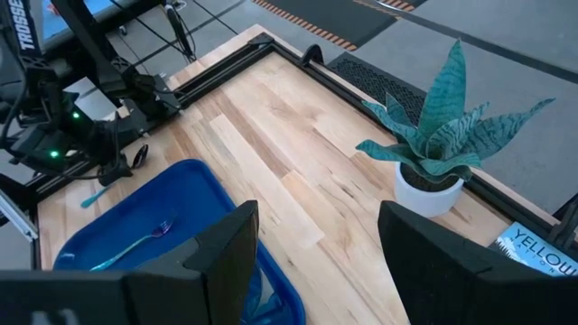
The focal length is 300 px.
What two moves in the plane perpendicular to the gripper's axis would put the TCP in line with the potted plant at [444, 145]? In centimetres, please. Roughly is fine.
right: 19 cm, down: 5 cm

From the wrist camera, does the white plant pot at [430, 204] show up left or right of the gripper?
right

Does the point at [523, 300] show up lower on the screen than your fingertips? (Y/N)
Y

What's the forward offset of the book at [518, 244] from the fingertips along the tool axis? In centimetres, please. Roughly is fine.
26 cm

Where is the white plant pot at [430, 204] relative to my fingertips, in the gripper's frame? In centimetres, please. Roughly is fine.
right: 20 cm, down: 15 cm, forward: 30 cm

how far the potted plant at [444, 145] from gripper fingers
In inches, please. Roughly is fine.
13 in

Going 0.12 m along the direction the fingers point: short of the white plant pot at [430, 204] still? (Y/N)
Y

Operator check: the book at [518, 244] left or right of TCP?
right

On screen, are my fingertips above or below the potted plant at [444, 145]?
below

